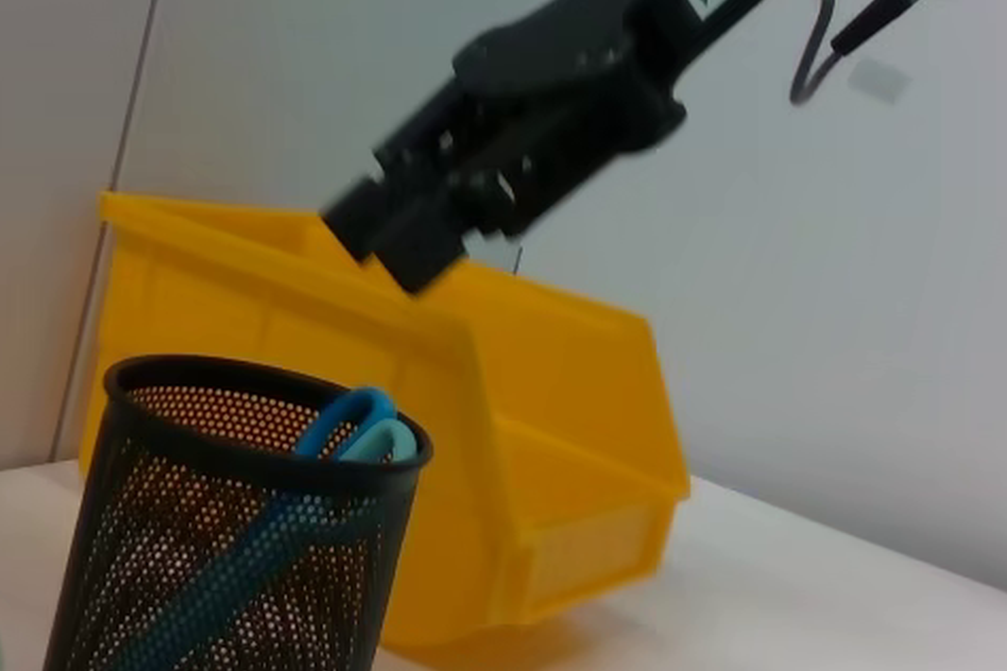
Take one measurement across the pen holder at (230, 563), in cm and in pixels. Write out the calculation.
Actual size ≈ 7.5 cm
Edges: (81, 513), (391, 578)
Size in pixels = √((391 - 81)² + (578 - 513)²) = 317 px
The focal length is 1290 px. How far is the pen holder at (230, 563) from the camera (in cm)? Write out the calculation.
Distance = focal length · actual size / size in pixels = 1290 · 7.5 / 317 = 30.5 cm
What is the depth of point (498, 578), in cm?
41.1
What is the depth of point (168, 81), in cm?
56.3
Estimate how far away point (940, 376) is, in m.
0.75
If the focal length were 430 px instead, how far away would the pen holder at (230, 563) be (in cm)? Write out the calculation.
Distance = focal length · actual size / size in pixels = 430 · 7.5 / 317 = 10.2 cm
